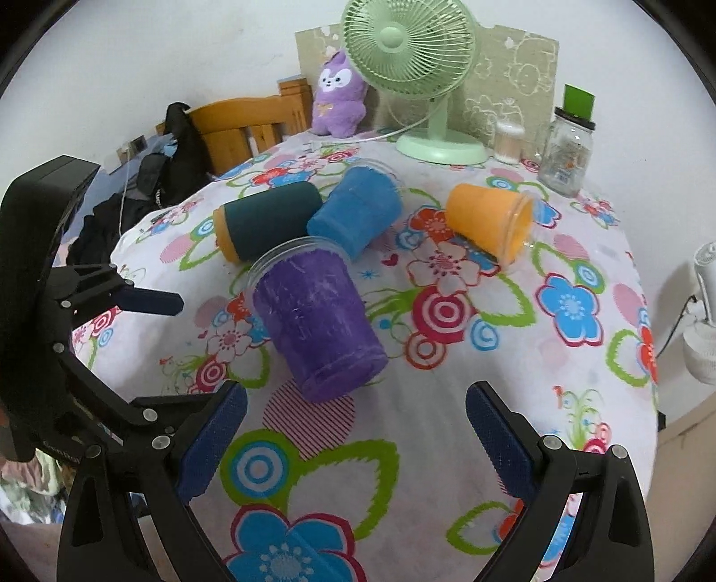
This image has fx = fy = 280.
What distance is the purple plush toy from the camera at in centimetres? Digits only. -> 46.8
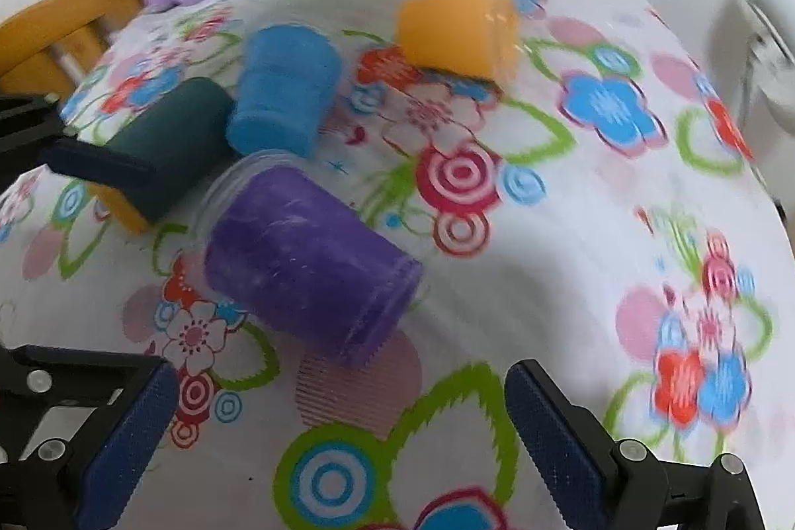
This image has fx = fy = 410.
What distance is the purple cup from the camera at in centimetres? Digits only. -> 14.4
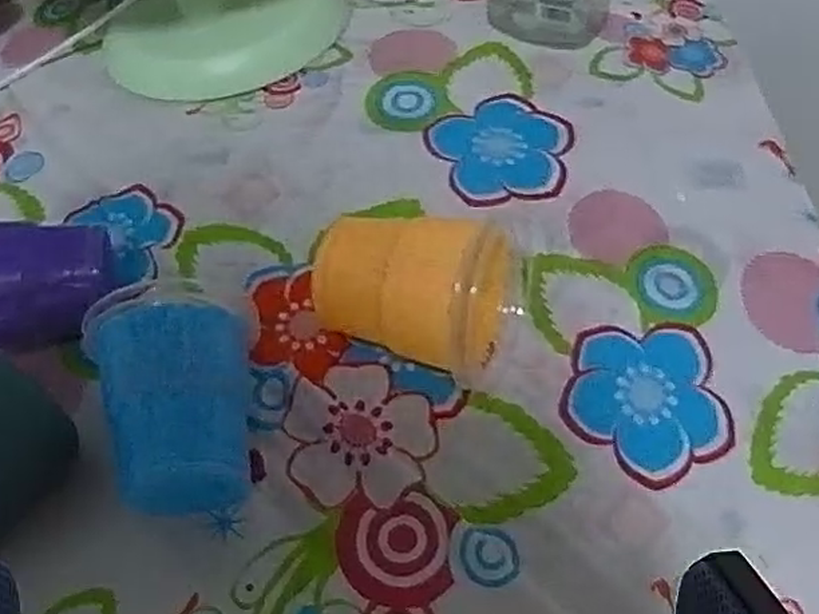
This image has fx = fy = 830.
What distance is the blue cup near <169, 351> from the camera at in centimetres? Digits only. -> 31.7
